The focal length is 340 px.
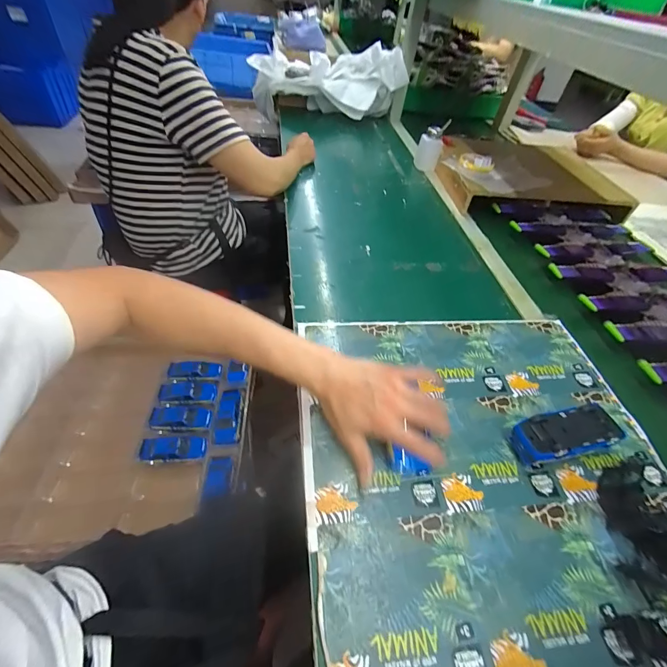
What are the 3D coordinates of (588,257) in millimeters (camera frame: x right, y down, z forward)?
(533, -158, 719)

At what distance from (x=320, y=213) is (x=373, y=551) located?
0.670 metres

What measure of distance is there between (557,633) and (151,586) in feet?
1.459

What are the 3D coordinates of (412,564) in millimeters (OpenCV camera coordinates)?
(79, 229, 340)

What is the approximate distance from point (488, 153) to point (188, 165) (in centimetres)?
77.7

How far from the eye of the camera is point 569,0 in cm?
79.2

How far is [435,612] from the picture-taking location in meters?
0.317

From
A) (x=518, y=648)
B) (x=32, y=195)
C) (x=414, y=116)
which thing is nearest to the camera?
(x=518, y=648)

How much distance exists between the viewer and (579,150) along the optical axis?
125.5 centimetres

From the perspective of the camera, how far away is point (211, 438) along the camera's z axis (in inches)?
29.21

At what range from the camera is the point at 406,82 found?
1.200 metres

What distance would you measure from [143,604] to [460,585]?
1.169ft

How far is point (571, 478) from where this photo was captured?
0.415 metres

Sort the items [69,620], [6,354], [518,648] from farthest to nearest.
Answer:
[69,620] > [518,648] > [6,354]

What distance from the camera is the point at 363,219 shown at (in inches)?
31.52

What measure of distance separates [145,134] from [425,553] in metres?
0.841

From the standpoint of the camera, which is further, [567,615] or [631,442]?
[631,442]

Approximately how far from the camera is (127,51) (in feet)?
2.009

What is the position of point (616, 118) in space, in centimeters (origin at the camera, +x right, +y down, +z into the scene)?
(117.0, -88.9, 142.4)

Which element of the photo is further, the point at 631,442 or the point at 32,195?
the point at 32,195

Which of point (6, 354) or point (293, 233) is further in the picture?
point (293, 233)

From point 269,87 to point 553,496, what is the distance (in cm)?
137.8

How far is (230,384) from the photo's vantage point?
0.829 metres
